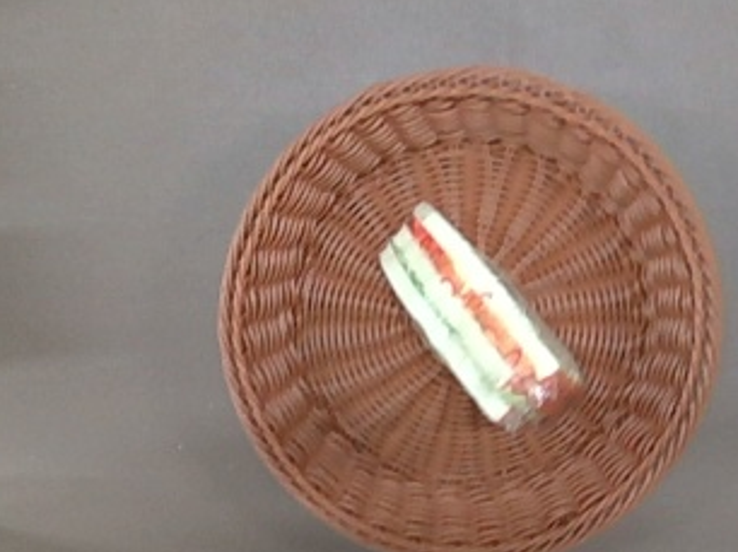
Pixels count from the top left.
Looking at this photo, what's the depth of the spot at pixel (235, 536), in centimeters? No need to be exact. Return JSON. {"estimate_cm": 63}
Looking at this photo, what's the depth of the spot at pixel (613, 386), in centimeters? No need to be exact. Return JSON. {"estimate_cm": 58}
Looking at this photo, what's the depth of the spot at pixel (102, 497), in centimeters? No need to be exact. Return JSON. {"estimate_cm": 64}
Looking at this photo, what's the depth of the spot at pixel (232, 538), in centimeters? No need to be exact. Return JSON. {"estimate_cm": 63}
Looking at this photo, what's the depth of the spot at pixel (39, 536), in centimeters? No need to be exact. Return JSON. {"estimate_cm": 64}
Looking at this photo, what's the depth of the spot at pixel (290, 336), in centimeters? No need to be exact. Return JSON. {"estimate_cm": 60}
